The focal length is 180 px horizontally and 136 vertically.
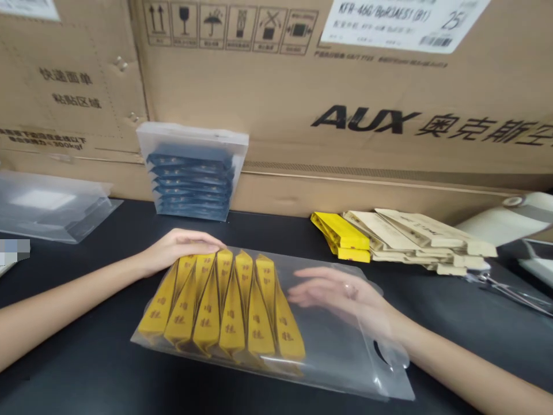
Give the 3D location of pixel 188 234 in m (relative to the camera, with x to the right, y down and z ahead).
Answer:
(-0.124, 0.052, 0.237)

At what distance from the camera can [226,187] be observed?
0.288 meters

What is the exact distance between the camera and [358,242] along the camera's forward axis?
386 millimetres

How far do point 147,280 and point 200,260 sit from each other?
8.9 centimetres

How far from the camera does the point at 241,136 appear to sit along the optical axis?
240 millimetres

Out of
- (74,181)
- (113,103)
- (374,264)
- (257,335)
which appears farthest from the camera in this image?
(374,264)

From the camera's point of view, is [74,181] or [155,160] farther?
[74,181]

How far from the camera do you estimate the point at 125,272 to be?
171 millimetres

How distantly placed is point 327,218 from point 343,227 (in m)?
0.037

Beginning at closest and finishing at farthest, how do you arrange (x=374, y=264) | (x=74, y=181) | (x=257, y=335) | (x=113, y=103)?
1. (x=257, y=335)
2. (x=113, y=103)
3. (x=74, y=181)
4. (x=374, y=264)

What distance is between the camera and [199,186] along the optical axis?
0.282 metres

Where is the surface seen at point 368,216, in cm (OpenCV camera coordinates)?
(17.6, 2.4, 44.4)

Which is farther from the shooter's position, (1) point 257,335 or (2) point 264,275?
(2) point 264,275

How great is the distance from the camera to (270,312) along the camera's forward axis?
0.197 metres

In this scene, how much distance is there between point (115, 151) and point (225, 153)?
214 mm

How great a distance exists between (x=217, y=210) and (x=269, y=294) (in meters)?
0.205

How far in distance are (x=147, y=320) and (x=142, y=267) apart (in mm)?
73

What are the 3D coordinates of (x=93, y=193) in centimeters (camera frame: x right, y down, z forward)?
(-33.7, -3.6, 25.7)

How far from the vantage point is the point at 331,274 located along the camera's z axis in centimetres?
26.8

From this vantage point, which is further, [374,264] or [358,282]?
[374,264]

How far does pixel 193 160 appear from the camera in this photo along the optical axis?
0.241 metres

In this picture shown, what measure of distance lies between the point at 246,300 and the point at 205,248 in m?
0.092

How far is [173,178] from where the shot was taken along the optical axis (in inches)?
10.32
